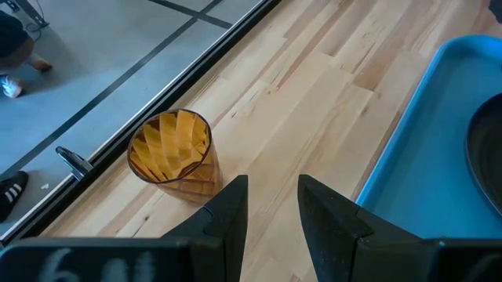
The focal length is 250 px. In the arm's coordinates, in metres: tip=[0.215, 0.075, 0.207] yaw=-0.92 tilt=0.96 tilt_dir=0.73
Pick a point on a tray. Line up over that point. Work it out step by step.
Tray: pixel (423, 164)
Spot straight below the gripper: (285, 268)
Gap right in the image ≈ 0.192 m
Gap up in the image ≈ 0.118 m
Image right, in the arm's axes = (cos(yaw), sin(yaw)) = (cos(-0.92), sin(-0.92)) = (0.606, -0.796)
Image up, in the arm's axes = (-sin(yaw), cos(yaw)) = (0.796, 0.606)
Move = gap right × image right + gap up × image up = 0.192 × (0.606, -0.796) + 0.118 × (0.796, 0.606) = (0.210, -0.081) m
Goal = tip + move = (0.215, 0.075) + (0.210, -0.081) = (0.425, -0.006) m
Distance to move = √(0.210² + (-0.081)²) = 0.225 m
Lined up before the move (within 0.02 m)? 0.225 ≥ 0.02, so no
